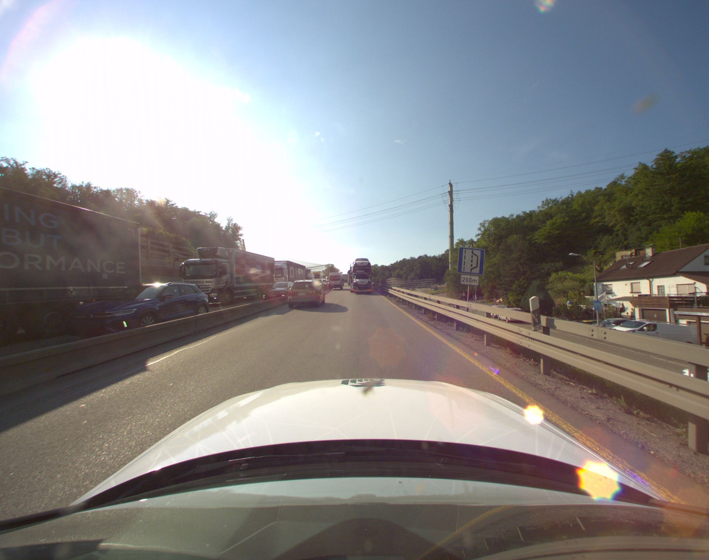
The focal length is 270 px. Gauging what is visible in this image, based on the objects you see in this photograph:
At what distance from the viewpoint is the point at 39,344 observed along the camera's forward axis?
6.90 metres

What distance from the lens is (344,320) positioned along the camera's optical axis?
395 inches

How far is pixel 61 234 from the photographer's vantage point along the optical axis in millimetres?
7965

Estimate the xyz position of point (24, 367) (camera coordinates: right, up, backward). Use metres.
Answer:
(-4.91, -1.28, -3.89)

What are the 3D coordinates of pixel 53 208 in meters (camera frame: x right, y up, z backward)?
(-9.03, 2.03, -7.83)

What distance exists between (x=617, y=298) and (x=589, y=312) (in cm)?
444

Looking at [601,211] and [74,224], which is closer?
[74,224]

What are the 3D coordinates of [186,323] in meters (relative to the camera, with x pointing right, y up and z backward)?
(-4.91, -1.28, -7.55)

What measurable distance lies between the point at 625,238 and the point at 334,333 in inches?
3137

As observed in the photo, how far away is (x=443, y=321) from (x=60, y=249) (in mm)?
12615

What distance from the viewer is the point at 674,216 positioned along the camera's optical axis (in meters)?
40.2

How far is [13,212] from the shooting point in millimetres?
6885

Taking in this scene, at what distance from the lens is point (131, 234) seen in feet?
34.1

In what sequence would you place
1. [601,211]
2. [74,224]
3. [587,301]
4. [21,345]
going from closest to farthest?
[21,345]
[74,224]
[587,301]
[601,211]

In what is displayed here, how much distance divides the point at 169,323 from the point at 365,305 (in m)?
10.5

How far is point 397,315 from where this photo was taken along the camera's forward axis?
37.3ft

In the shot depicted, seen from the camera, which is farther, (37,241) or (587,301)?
(587,301)

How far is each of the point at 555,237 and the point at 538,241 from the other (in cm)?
406

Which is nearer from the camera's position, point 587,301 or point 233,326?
point 233,326

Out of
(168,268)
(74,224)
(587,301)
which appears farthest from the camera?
(587,301)

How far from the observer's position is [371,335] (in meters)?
7.31

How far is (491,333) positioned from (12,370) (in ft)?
26.8

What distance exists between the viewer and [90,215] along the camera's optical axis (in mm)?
8848
